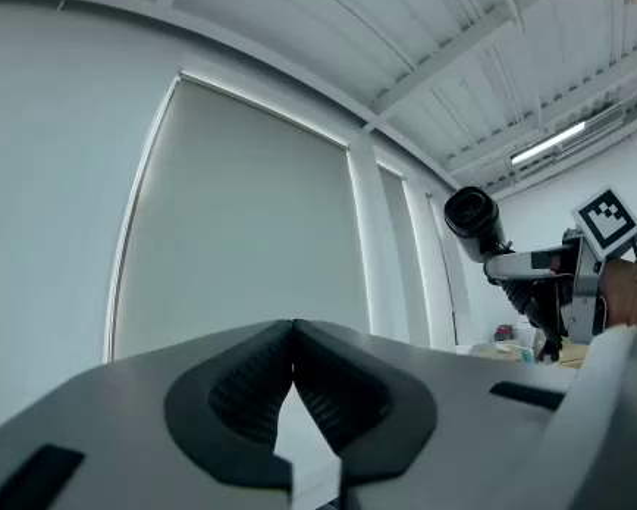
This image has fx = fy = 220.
Question: Let me know whether the point at (x=339, y=297) is farther from the camera than 0.9 meters. Reply YES or NO.
Answer: YES

Question: The point at (x=483, y=166) — depth (metres)? Just the number.
Answer: 3.37

Question: Please estimate how far the point at (x=480, y=162) lies from the point at (x=339, y=297). (Unit: metres) Just the number.
Answer: 3.30

Question: What's the depth of the point at (x=223, y=274) in this frame (metres)? Just the number.
Answer: 1.07

Question: Is the distance from the camera to the point at (x=212, y=318) smaller than the distance from the camera to the point at (x=480, y=162)? Reply YES or NO.
Answer: YES

Question: Can you measure the point at (x=360, y=13) to the point at (x=351, y=112) (metres)? Just the number.
Answer: 1.03

